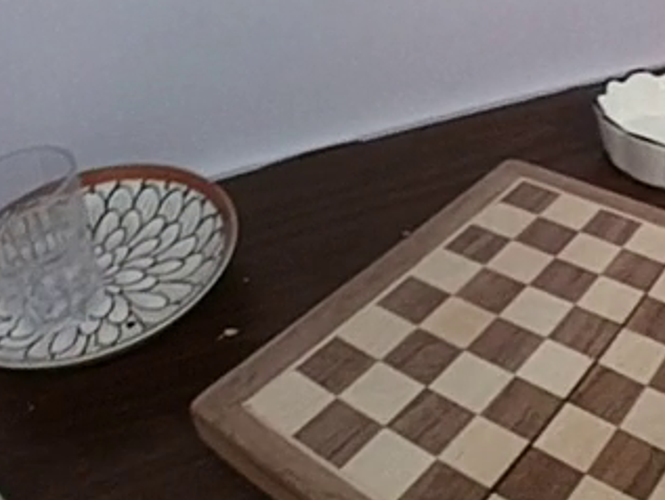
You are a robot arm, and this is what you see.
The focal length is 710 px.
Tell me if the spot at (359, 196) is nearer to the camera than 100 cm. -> Yes.
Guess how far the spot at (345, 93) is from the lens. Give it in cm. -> The depth is 59.0 cm.
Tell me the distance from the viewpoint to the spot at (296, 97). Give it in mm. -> Its depth is about 577 mm.
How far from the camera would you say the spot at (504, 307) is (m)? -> 0.368 m or so.
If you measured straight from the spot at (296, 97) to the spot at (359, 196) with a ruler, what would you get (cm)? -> It comes to 11.7 cm.
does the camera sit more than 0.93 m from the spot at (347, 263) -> No.
